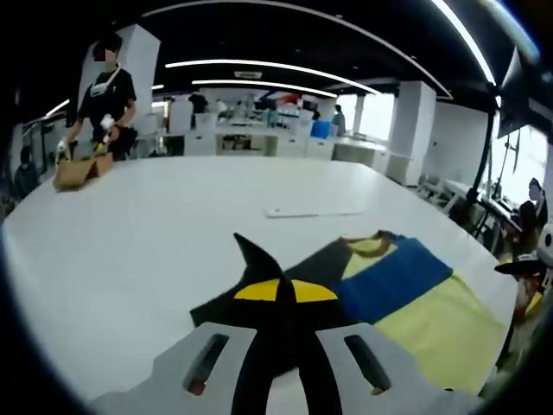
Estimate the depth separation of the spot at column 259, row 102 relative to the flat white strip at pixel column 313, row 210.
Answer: About 17.0 ft further away.
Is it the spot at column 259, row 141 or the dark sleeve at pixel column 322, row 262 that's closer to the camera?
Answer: The dark sleeve at pixel column 322, row 262.
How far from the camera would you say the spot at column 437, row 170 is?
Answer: The depth is 10.8 ft.
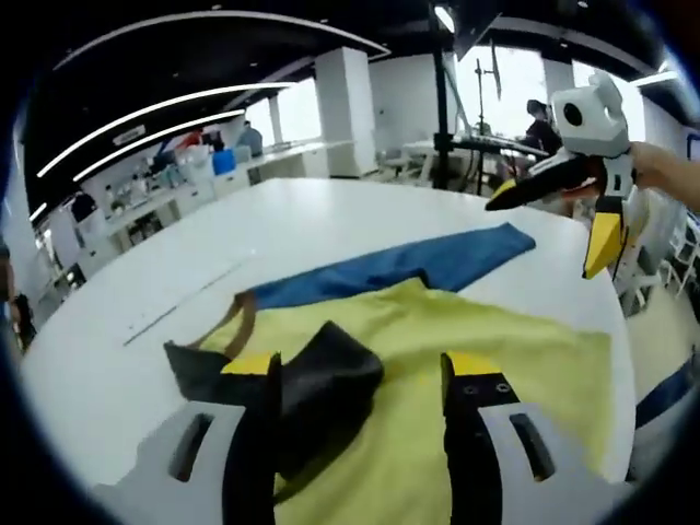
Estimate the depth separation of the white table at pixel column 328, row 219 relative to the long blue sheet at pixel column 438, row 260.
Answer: About 0.6 ft further away.
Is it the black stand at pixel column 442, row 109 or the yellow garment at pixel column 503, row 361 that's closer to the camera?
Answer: The yellow garment.
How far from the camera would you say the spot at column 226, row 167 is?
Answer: The depth is 6.6 ft.
